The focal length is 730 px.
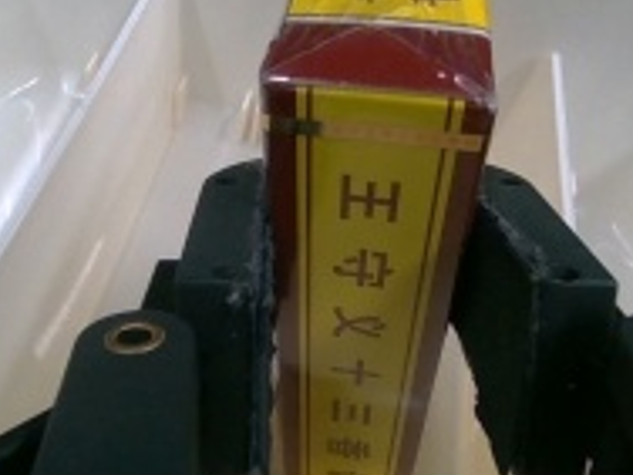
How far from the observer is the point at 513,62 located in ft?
0.669

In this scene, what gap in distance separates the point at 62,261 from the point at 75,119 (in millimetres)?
31

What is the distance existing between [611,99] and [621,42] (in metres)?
0.020

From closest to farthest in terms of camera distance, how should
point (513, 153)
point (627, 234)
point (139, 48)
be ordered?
point (139, 48), point (513, 153), point (627, 234)

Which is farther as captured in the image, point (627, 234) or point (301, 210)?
point (627, 234)

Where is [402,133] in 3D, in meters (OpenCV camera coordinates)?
(0.009, -0.011, 0.074)

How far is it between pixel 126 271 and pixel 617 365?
146 millimetres

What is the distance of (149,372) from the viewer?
0.224 feet

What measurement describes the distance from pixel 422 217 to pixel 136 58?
11.6 cm

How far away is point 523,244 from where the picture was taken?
0.272ft

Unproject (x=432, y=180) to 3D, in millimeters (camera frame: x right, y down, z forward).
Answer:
(12, -6, 78)

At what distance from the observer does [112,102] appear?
166 mm

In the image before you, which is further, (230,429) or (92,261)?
(92,261)

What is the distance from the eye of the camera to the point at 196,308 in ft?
0.254

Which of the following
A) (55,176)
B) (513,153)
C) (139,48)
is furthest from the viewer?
(513,153)

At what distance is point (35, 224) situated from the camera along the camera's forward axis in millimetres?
137

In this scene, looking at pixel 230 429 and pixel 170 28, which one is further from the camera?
pixel 170 28

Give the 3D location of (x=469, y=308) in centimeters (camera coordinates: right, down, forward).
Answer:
(1.9, 0.9, 9.3)

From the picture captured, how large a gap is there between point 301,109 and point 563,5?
0.466ft

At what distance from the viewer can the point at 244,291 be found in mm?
77

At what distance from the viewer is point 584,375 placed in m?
0.078

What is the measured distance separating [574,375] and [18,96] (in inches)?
7.71

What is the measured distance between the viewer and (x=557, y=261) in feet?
0.260
